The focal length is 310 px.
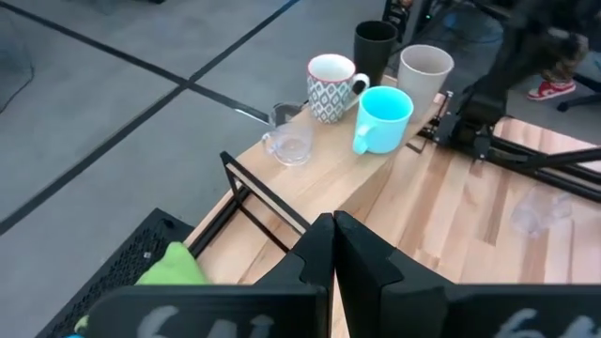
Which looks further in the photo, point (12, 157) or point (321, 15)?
point (321, 15)

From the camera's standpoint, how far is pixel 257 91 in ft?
7.17

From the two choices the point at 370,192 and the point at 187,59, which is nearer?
the point at 370,192

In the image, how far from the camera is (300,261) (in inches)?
2.66

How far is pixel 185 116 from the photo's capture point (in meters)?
2.04

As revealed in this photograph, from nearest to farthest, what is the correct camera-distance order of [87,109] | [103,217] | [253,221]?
[253,221] → [103,217] → [87,109]

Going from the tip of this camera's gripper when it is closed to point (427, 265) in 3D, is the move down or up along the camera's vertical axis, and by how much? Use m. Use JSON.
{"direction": "down", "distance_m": 0.159}

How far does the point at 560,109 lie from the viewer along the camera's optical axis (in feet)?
7.00

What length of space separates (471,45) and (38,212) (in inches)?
124.50

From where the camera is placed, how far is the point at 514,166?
0.70 meters

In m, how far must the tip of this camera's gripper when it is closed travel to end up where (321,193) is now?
0.39

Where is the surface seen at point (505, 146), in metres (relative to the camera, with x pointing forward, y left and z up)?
(0.732, -0.491, 0.060)

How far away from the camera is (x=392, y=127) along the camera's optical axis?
48.5 centimetres

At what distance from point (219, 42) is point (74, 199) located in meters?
1.64

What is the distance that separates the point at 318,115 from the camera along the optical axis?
57.9cm

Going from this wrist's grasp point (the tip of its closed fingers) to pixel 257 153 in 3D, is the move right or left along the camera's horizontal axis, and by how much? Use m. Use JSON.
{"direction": "left", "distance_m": 0.092}

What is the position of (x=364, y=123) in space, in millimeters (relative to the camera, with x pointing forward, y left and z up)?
(492, -99, 78)

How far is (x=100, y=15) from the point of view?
285.3cm

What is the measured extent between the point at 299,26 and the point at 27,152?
87.19 inches

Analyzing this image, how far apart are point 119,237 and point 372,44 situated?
5.081 ft

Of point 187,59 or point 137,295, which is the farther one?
point 187,59

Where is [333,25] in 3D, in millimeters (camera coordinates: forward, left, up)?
(2720, -273, 1312)

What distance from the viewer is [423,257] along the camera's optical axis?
1.924ft

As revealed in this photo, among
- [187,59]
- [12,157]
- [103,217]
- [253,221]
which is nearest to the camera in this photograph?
[253,221]

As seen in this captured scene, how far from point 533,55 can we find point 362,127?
23.0cm

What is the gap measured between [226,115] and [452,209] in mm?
1693

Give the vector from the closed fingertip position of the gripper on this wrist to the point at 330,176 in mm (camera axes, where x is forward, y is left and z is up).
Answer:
(409, -35, 10)
